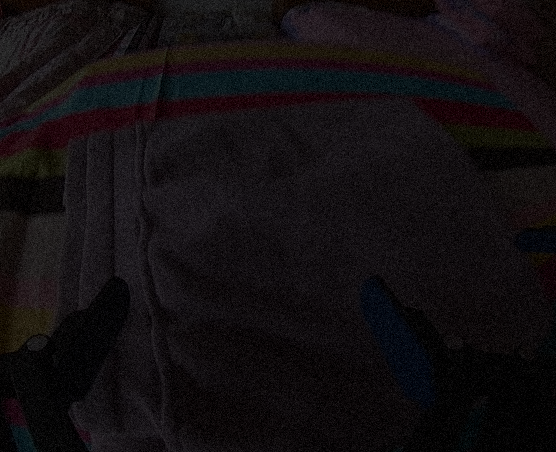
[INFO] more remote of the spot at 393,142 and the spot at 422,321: The spot at 393,142.
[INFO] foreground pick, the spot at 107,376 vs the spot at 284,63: The spot at 107,376.
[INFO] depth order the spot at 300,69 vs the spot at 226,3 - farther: The spot at 226,3.
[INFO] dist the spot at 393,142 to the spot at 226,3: 144.3 cm.
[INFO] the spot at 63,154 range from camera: 23.5 cm.
